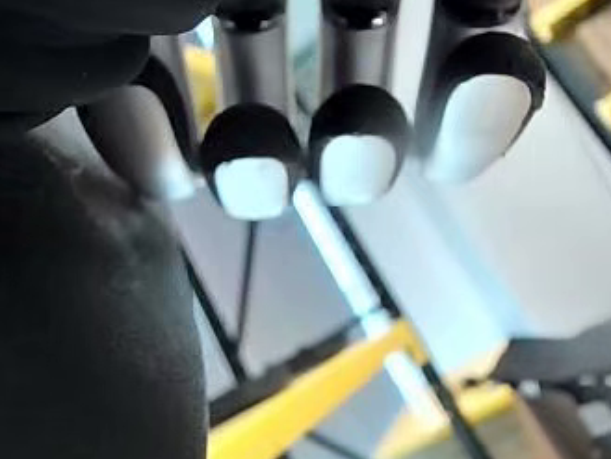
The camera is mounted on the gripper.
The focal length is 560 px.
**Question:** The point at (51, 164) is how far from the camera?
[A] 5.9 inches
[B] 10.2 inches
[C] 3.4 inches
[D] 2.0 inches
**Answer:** C

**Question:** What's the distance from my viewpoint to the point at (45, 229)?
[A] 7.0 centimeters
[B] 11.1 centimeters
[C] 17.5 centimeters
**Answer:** A

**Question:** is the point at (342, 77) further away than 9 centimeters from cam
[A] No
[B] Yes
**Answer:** B

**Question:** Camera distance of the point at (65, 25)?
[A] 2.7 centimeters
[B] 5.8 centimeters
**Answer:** B

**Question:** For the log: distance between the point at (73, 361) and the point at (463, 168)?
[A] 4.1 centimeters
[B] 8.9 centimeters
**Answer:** B

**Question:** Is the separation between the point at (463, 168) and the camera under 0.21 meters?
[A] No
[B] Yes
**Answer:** B

